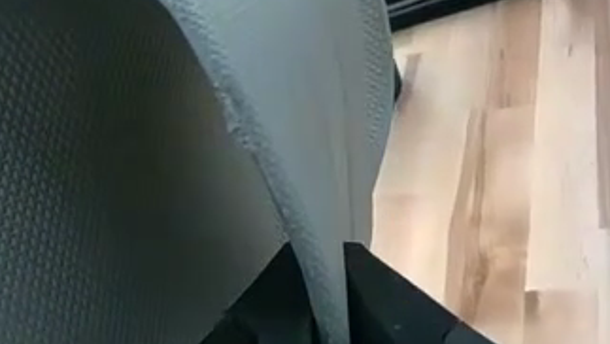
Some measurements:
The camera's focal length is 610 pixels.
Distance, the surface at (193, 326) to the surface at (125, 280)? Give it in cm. 1.9
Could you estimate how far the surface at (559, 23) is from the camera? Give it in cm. 55.2
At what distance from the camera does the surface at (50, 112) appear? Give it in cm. 12.3
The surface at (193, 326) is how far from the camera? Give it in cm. 14.4
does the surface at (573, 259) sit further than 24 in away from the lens no
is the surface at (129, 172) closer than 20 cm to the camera yes
